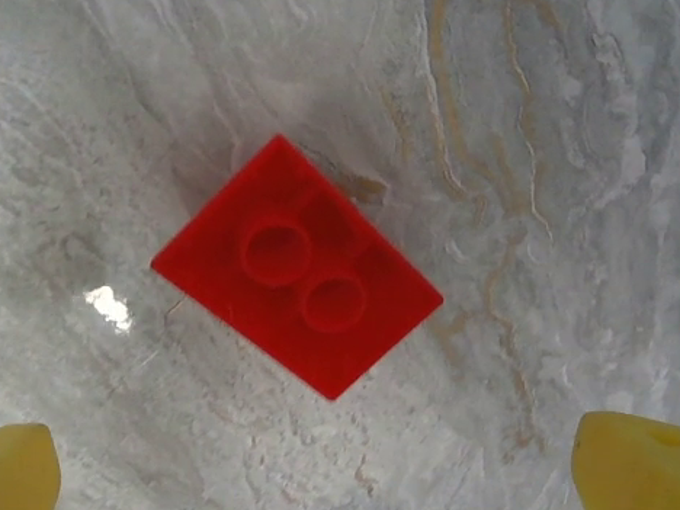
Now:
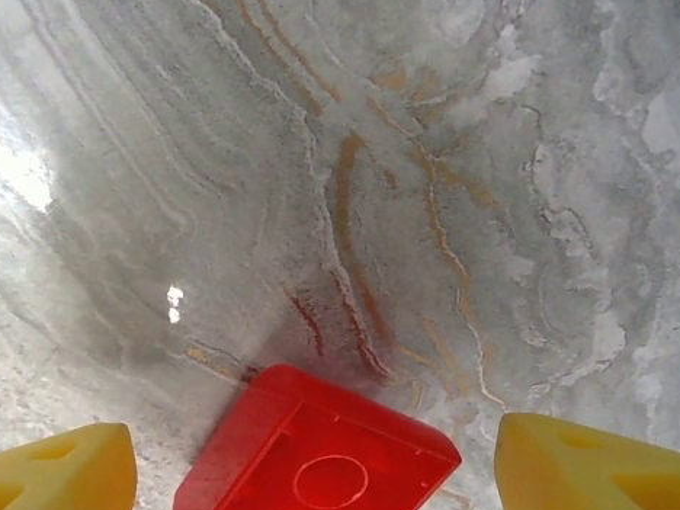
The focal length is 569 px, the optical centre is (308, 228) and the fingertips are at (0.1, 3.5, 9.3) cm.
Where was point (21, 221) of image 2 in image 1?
[162, 5]
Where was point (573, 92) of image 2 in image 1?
out of view
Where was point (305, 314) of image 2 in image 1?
[396, 121]
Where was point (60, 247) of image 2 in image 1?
[193, 36]
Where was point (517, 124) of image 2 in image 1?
out of view
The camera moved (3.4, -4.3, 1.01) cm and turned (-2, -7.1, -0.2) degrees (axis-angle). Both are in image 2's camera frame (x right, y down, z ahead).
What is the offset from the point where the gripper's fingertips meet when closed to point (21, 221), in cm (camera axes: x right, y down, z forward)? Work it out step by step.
Same point in image 1: (162, 5)
Lens distortion: small
Without the rotation = (162, 5) rotated by (2, 7.1, 0.2) degrees = (234, -13)
Parallax in y = -13 - 221 = -234 px
Pixels from centre = -13 - 228 = -241 px
Depth = (focal length * move down - pixels from centre * move ahead) / parallax = (569 * (-4.3) - (-241) * 1.01) / (-234) = (-2446.7 - (-243.41)) / (-234) = -2203.29 / (-234) = 9.4 cm
Right of the camera = (x - centre x) * depth / focal length = (21 - 308) * 9.4 / 569 = -4.7 cm
Down from the camera = (y - centre y) * depth / focal length = (221 - 228) * 9.4 / 569 = -0.1 cm
Offset = (right, down, depth) - fingertips = (-4.7, -0.1, 9.4) - (0.1, 3.5, 9.3) = (-4.8, -3.6, 0.1) cm
Between the fingers? no
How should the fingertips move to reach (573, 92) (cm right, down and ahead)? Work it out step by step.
Same point in image 1: out of view, so can't triangulate
Estimated depth: about 9.4 cm
Right of the camera = (x - centre x) * depth / focal length = (573 - 308) * 9.4 / 569 = 4.4 cm
Down from the camera = (y - centre y) * depth / focal length = (92 - 228) * 9.4 / 569 = -2.2 cm
Offset = (right, down, depth) - fingertips = (4.4, -2.2, 9.4) - (0.1, 3.5, 9.3) = (4.3, -5.7, 0.1) cm
Between the fingers? no
